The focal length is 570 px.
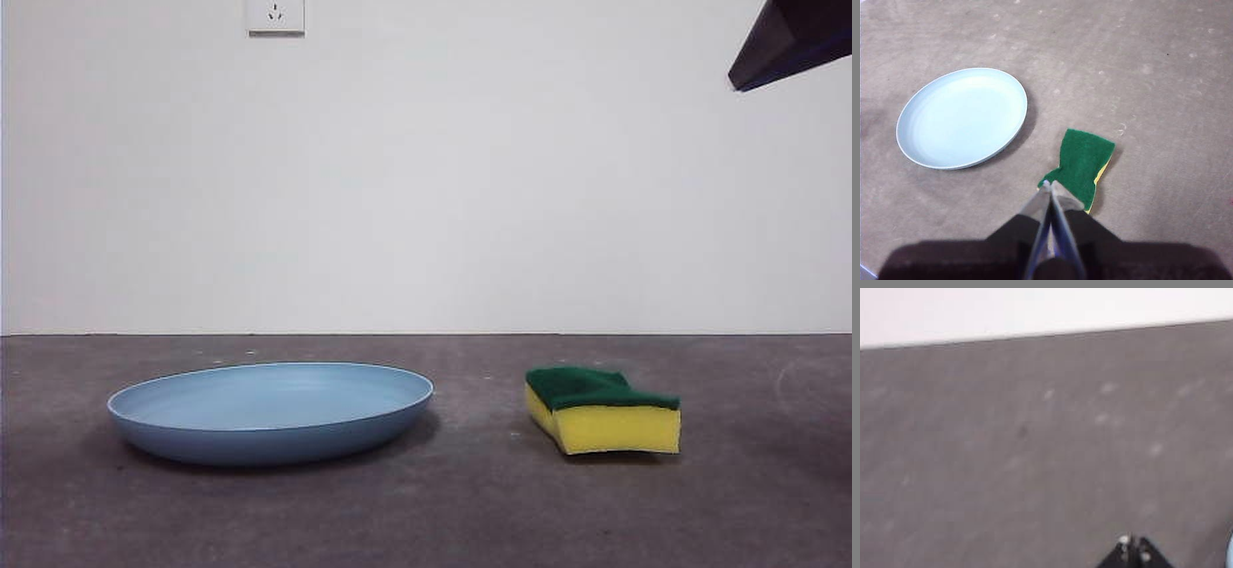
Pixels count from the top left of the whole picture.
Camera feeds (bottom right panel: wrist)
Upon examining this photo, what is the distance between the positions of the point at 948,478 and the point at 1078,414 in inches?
5.68

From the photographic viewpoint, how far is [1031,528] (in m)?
0.410

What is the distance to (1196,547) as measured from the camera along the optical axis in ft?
1.215

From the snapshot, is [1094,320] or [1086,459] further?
[1094,320]

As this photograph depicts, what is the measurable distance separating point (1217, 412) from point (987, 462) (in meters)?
0.218

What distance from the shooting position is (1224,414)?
0.526 metres

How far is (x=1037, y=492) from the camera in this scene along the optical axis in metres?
0.448

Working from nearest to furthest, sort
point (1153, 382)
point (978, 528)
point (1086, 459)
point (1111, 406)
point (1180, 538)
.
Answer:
point (1180, 538)
point (978, 528)
point (1086, 459)
point (1111, 406)
point (1153, 382)

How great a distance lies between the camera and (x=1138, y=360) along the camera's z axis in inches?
26.02

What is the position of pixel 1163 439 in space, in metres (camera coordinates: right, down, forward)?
(0.103, 0.010, 0.497)

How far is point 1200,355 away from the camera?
655 millimetres

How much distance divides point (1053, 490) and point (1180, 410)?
16.8 centimetres

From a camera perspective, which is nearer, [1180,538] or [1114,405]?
[1180,538]

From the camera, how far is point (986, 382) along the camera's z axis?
2.109 ft

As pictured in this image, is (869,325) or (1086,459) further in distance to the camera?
(869,325)

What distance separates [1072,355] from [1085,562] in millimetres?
364

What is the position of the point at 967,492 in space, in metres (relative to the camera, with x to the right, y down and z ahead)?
(-0.061, 0.050, 0.459)

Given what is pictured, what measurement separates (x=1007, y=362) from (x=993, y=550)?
1.103 ft

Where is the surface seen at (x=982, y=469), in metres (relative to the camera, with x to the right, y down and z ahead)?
(-0.052, 0.035, 0.487)

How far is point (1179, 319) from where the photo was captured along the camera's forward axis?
0.752 m

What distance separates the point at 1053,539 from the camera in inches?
15.56

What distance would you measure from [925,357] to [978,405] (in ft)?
0.533

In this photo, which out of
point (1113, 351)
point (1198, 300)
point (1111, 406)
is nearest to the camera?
point (1111, 406)
